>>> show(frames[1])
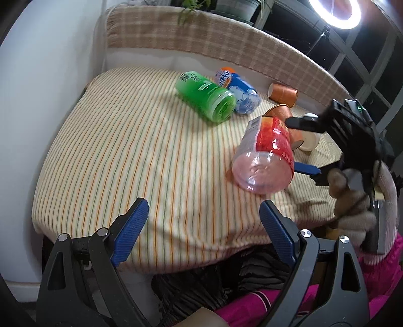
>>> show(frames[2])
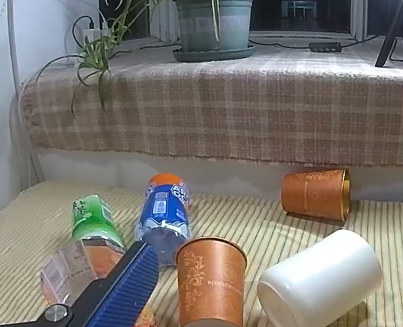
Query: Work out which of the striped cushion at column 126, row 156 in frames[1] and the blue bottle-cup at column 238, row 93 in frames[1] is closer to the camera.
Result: the striped cushion
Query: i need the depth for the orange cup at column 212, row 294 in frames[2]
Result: 0.262 meters
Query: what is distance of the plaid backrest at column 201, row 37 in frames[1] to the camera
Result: 0.325 meters
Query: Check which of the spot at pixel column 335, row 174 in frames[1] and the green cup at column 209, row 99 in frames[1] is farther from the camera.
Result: the green cup at column 209, row 99 in frames[1]
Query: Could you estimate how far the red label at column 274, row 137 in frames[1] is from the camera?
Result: 0.164 meters
